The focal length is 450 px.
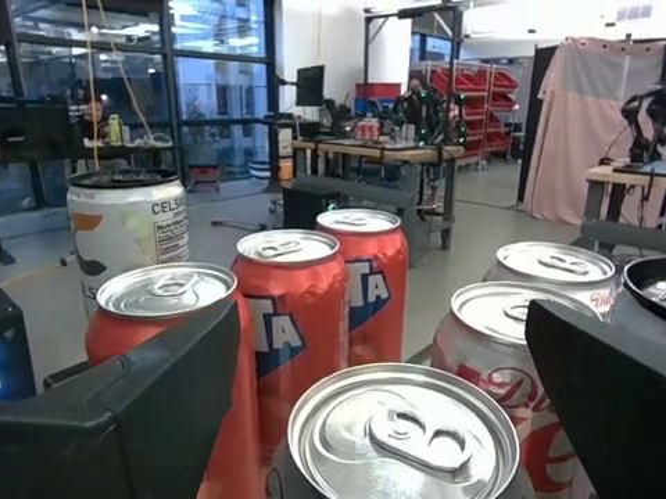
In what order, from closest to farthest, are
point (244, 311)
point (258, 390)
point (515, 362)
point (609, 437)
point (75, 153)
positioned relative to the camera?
1. point (609, 437)
2. point (515, 362)
3. point (244, 311)
4. point (258, 390)
5. point (75, 153)

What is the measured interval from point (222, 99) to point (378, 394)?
5117mm

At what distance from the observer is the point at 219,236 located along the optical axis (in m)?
3.770

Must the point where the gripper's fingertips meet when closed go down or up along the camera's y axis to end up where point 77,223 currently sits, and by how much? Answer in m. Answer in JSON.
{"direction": "up", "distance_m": 0.030}

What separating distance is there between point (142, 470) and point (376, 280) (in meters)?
0.212

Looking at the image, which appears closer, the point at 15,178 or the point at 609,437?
the point at 609,437

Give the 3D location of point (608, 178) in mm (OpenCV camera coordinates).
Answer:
(1471, -381, 2330)

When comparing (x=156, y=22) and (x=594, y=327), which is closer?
(x=594, y=327)

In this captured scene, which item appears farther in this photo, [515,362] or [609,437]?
[515,362]

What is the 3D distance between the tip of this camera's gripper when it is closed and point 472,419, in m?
0.031

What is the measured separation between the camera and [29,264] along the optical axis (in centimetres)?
321.7

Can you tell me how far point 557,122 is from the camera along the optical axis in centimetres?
392.6

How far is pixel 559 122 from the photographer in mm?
3911

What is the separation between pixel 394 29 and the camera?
4.172m

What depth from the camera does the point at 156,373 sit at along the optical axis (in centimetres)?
7.0

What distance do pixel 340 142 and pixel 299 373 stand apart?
3203 mm

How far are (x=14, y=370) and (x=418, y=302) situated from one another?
6.192 ft

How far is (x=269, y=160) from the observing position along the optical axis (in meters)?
5.333

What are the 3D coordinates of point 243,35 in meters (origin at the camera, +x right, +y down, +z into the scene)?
(-0.942, -2.265, 4.769)

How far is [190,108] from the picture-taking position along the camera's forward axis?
4680mm

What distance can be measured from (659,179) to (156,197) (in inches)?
103.77

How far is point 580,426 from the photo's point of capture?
0.086 metres

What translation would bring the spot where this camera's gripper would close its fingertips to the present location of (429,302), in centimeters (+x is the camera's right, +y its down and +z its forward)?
(54.5, 29.2, 249.3)

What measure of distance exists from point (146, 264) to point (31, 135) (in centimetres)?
354.3

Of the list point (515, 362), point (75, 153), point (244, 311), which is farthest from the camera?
point (75, 153)

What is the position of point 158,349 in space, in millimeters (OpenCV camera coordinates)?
(-30, 17, 79)

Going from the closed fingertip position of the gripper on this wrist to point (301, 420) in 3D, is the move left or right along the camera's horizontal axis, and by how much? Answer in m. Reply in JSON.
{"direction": "left", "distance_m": 0.023}
